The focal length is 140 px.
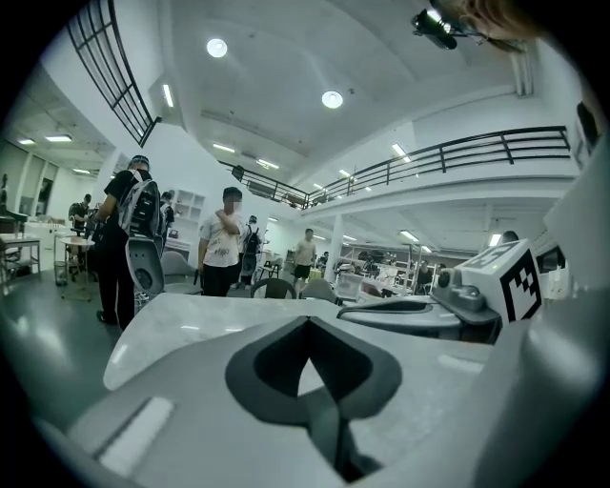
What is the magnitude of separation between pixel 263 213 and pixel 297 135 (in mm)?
3670

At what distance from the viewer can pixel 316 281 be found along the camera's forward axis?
6.007ft

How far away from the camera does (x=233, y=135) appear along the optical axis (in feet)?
16.68

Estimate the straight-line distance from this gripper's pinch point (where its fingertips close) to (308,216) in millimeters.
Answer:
5265

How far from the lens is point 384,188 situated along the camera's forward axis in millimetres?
2581

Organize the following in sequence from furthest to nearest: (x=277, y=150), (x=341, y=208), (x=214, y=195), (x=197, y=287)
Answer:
(x=277, y=150) > (x=341, y=208) > (x=214, y=195) > (x=197, y=287)

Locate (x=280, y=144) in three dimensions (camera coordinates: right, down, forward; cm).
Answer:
(-109.6, -440.4, 542.5)

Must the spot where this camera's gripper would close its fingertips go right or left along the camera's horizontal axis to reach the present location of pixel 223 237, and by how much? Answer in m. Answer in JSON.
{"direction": "left", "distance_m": 0.865}

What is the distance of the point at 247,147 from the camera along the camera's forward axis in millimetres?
5764

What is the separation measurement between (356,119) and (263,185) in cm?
380.1

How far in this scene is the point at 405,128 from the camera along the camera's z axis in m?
3.37

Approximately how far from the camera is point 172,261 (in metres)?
1.24

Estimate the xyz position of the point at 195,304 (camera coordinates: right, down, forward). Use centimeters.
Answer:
(-53.5, 28.6, 57.0)

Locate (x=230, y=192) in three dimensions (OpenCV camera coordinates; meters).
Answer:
(-0.803, -0.571, 1.369)

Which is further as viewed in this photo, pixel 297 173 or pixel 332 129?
pixel 297 173

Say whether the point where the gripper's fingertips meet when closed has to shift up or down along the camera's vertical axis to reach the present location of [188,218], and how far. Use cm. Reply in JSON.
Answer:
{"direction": "up", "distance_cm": 66.1}

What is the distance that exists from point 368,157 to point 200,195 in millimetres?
5745

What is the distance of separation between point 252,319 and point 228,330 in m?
0.14

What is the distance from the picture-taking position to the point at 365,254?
121.75 inches

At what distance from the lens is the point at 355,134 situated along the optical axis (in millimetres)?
3548

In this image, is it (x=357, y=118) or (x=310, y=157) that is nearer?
(x=357, y=118)

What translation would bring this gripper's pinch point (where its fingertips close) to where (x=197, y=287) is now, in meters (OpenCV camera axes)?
(-1.238, 0.420, 1.266)

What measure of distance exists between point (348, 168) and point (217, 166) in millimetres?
5107

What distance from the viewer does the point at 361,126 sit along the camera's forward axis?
3236 mm

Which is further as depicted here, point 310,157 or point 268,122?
point 310,157

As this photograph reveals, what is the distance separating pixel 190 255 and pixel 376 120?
219.95 inches

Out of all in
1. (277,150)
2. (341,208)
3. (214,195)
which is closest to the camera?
(214,195)
